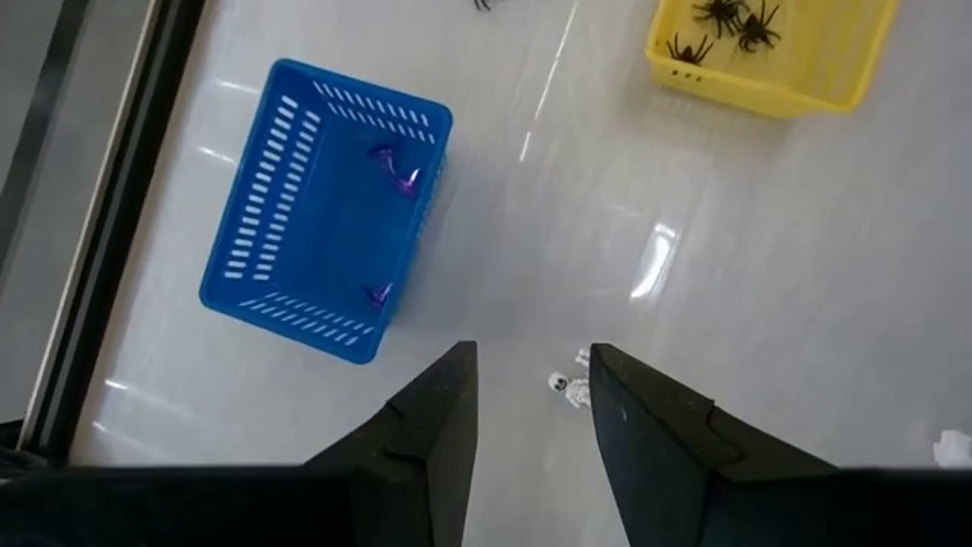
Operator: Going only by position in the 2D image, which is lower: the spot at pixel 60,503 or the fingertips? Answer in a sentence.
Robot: The spot at pixel 60,503 is lower in the 2D image.
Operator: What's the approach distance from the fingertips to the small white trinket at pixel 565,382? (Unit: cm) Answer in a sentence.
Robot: The remaining forward travel before the fingers are even with the small white trinket at pixel 565,382 is 17.6 centimetres.
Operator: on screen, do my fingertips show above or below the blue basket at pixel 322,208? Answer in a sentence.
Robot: In the camera image, the fingertips are below the blue basket at pixel 322,208.
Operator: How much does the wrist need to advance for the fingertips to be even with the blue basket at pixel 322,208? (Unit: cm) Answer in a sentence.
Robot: Counting only the direction the gripper points, the blue basket at pixel 322,208 is ahead of the jaw tips by 23.4 centimetres.
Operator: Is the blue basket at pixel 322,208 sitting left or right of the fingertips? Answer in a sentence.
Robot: Aligning the TCP with the blue basket at pixel 322,208 requires a shift to the left.
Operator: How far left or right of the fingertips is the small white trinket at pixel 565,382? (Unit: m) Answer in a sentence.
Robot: For the fingers to line up with the small white trinket at pixel 565,382, the hand should shift 0.037 metres to the right.
